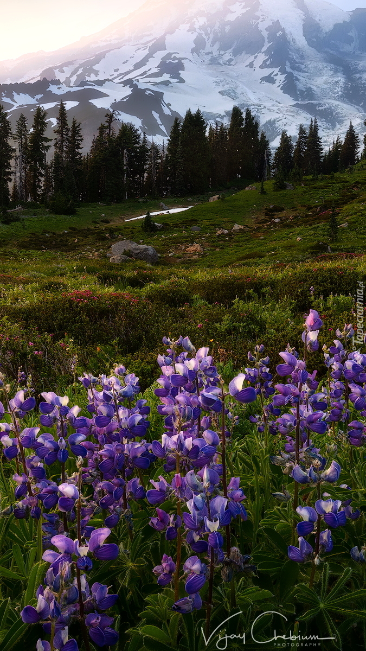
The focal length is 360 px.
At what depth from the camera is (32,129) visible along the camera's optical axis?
57.8 m

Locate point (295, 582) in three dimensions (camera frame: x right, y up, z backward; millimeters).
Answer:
(473, -1085, -1499)

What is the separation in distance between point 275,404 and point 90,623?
1.20 m

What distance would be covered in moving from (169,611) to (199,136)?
79842 millimetres

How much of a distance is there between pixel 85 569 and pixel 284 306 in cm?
735

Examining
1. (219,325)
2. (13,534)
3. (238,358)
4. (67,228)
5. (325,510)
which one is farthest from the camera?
(67,228)

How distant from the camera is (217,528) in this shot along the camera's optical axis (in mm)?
1034

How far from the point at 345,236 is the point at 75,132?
2075 inches

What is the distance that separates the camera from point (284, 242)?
24.1 meters

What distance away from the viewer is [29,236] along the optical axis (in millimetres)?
33031

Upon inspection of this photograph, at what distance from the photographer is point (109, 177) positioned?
5753cm

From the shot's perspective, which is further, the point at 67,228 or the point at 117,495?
the point at 67,228

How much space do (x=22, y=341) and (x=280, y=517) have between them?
5358 millimetres

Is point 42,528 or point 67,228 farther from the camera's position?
point 67,228

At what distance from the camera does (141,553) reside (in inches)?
63.3

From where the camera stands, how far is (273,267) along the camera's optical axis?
14039 mm

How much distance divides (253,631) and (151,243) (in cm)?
3142

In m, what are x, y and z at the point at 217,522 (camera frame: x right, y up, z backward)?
(0.10, -0.58, -1.04)

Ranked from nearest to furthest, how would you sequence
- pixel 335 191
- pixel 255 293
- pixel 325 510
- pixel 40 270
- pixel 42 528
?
pixel 325 510 → pixel 42 528 → pixel 255 293 → pixel 40 270 → pixel 335 191

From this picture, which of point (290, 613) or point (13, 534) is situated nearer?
point (290, 613)

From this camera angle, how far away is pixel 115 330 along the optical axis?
7.12m

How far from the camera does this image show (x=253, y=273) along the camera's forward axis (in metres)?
12.6

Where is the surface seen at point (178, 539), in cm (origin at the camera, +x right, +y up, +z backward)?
(-2, -74, -124)
